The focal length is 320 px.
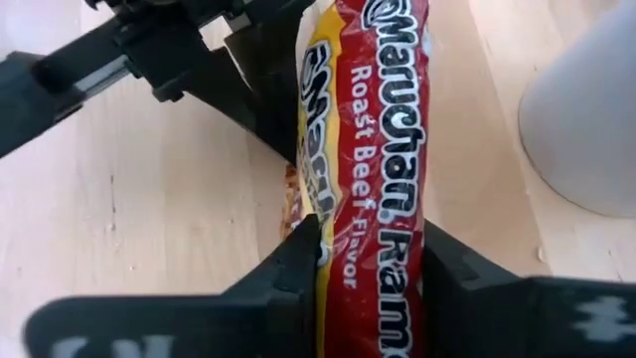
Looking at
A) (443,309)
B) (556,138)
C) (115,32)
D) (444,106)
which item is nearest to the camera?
(443,309)

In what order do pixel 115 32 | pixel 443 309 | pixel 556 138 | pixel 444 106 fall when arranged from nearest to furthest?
pixel 443 309 < pixel 115 32 < pixel 556 138 < pixel 444 106

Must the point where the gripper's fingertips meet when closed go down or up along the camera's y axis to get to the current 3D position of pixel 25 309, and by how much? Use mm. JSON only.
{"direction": "down", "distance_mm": 42}

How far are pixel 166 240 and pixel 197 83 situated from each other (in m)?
0.079

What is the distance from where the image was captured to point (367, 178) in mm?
74

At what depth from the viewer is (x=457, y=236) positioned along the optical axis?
159 mm

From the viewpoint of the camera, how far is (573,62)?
13.4 centimetres

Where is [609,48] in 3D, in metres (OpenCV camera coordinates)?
(0.105, -0.048, 0.116)

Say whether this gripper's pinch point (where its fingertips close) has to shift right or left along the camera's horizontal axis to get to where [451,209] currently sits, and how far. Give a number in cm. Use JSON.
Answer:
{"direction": "right", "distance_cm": 5.6}

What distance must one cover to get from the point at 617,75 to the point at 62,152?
0.823 feet

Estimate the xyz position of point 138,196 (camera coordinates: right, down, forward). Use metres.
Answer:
(-0.092, 0.008, 0.164)

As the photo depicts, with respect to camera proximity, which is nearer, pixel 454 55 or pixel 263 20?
pixel 263 20

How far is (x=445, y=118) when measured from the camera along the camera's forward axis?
0.573 ft

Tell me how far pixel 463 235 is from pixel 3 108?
18.6 cm

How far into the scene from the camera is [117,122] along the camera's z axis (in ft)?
0.572

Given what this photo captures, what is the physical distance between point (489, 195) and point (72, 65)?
0.187 meters

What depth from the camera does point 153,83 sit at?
0.121m

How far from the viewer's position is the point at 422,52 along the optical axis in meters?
0.078

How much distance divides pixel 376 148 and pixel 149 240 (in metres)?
0.133

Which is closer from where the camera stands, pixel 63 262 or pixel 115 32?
pixel 115 32

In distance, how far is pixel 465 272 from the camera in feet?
0.208

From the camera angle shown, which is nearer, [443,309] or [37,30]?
[443,309]

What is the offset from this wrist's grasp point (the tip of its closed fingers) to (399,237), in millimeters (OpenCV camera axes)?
(7, -6, -38)

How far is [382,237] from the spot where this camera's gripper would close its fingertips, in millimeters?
39

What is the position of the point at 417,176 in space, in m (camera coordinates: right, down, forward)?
(0.022, -0.001, 0.072)

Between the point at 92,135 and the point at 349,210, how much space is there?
0.165 metres

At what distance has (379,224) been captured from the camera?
0.235ft
